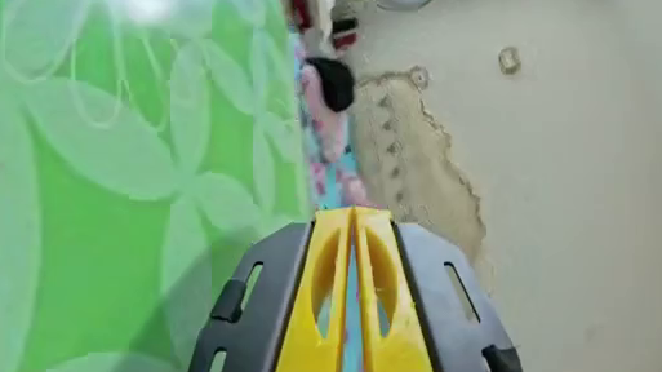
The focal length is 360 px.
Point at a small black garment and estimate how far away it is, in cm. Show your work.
Location: (337, 82)
Edges: (325, 59), (348, 108)
Apparent span = sqrt((348 - 325)^2 + (108 - 59)^2) = 54 px
Real span: about 26.7 cm
Depth = focal length * real span / apparent span = 360 * 26.7 / 54 = 178.0 cm
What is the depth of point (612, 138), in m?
2.480
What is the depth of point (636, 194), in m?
2.418
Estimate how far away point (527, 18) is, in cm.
264.9
